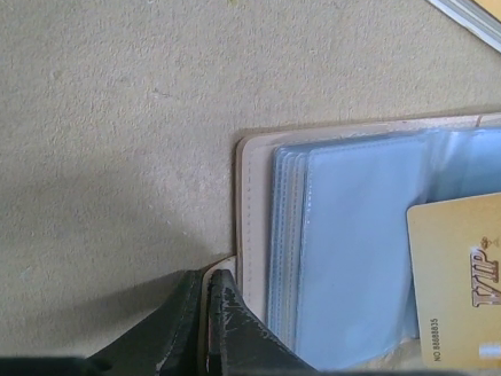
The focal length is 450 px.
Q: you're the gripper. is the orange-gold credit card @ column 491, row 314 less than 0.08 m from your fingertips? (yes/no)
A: No
